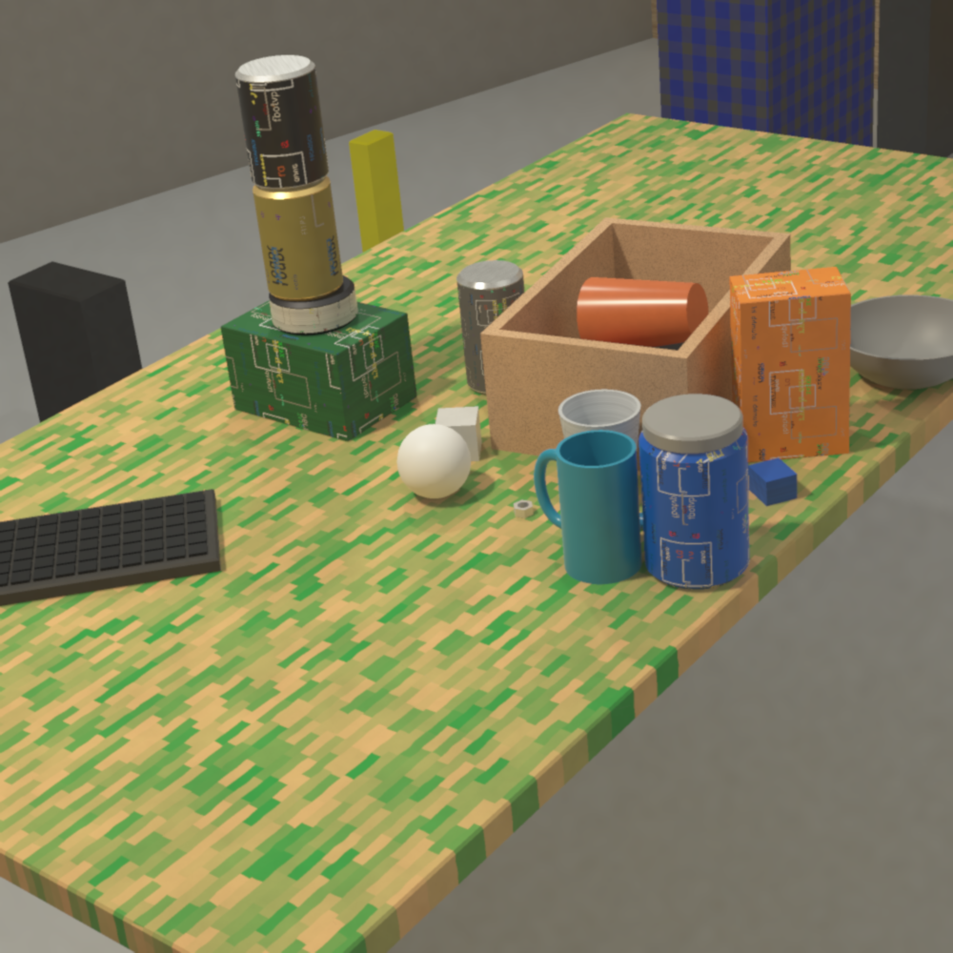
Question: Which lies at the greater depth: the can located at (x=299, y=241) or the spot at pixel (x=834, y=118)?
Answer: spot at pixel (x=834, y=118)

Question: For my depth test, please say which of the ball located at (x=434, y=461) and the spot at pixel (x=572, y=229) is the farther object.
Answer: spot at pixel (x=572, y=229)

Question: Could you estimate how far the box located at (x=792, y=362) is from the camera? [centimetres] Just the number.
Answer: 159

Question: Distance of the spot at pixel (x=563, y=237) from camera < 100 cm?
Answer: no

